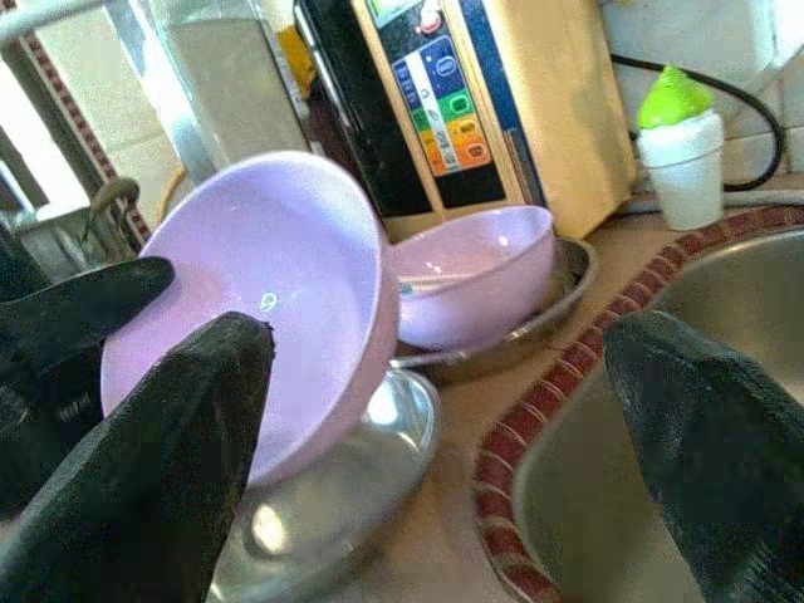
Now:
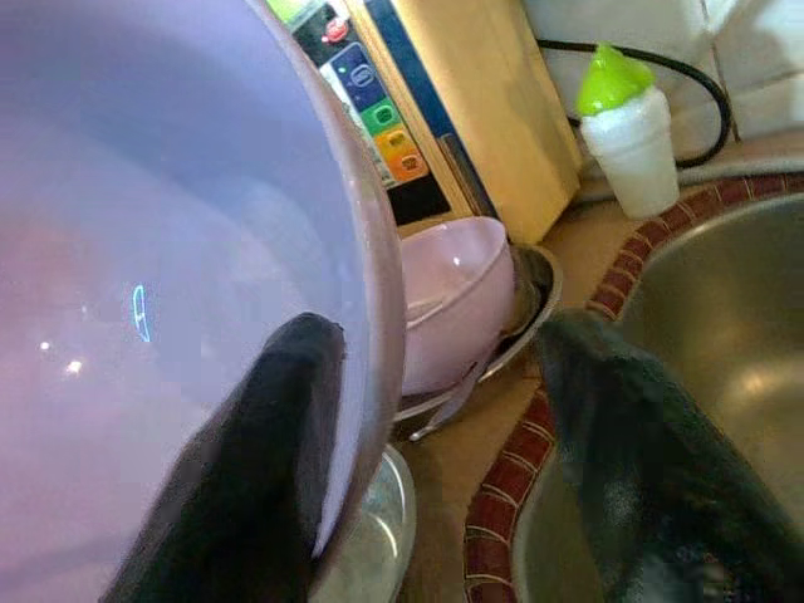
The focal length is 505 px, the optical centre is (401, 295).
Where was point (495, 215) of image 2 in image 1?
[545, 206]
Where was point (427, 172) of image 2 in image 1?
[490, 161]
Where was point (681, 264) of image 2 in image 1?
[711, 276]
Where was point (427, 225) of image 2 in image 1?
[480, 208]
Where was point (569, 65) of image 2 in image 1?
[637, 81]
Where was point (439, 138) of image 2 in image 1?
[505, 131]
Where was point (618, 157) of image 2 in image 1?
[669, 171]
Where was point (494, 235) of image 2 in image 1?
[541, 222]
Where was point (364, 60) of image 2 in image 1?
[450, 53]
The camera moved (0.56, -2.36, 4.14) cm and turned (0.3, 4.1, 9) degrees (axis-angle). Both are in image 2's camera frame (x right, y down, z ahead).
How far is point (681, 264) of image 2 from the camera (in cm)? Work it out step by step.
In image 1: (711, 276)
Lens distortion: small
With the camera's turn undone = (711, 276) rotated by (-0.3, -4.1, -9) degrees = (657, 236)
Disparity in y = 236 - 264 = -28 px
Pixels from centre = 236 - 295 = -59 px
Depth = (focal length * move down - pixels from centre * move ahead) / disparity = (505 * (-2.36) - (-59) * 4.14) / (-28) = (-1191.8 - (-244.26)) / (-28) = -947.54 / (-28) = 33.8 cm
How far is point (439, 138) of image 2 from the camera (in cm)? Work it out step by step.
In image 1: (505, 131)
Lens distortion: small
With the camera's turn undone = (505, 131) rotated by (-0.3, -4.1, -9) degrees = (442, 124)
Disparity in y = 124 - 138 = -14 px
Pixels from centre = 124 - 295 = -171 px
Depth = (focal length * move down - pixels from centre * move ahead) / disparity = (505 * (-2.36) - (-171) * 4.14) / (-14) = (-1191.8 - (-707.94)) / (-14) = -483.86 / (-14) = 34.6 cm
